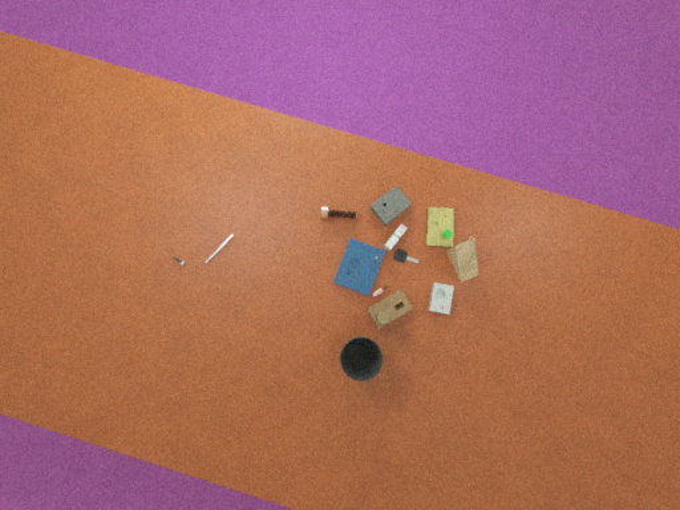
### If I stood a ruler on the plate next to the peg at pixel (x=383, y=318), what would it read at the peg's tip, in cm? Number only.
4

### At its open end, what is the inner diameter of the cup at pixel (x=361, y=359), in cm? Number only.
8

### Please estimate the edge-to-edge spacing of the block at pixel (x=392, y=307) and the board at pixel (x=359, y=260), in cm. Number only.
2

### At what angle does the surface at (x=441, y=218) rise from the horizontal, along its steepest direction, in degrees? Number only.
2

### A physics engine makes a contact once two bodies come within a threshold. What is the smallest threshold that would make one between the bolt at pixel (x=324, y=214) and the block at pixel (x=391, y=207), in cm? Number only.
3

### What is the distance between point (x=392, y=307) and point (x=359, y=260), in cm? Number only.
12

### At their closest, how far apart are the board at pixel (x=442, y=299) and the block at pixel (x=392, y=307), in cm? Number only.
4

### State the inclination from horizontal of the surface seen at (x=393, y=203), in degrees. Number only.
1

